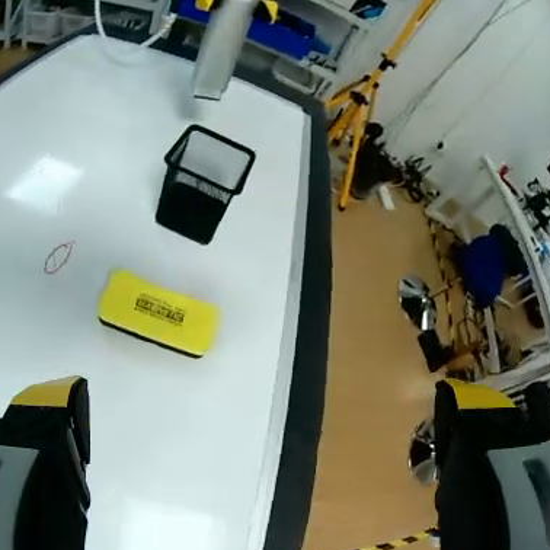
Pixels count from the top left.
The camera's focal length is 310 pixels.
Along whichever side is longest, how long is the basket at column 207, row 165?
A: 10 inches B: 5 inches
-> B
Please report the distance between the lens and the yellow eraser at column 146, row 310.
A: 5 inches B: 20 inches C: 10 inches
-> C
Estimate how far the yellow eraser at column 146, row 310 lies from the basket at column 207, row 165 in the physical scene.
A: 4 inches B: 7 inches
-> B
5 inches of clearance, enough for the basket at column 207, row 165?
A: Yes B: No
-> A
